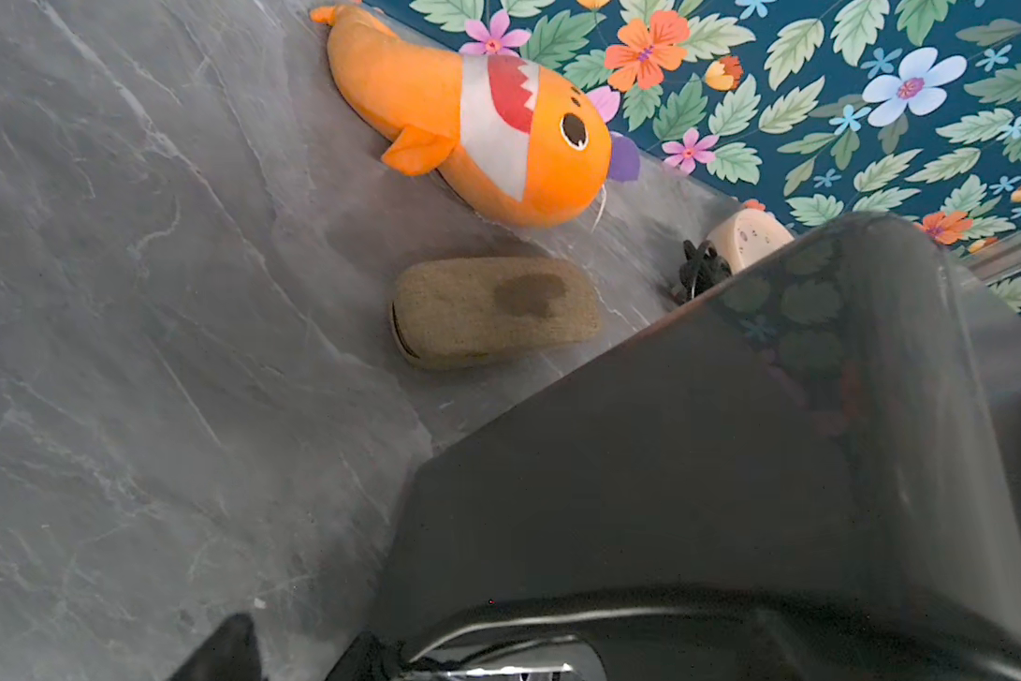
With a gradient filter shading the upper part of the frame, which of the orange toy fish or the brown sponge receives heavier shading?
the orange toy fish

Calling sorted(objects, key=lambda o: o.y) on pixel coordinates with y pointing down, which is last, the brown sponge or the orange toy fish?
the brown sponge

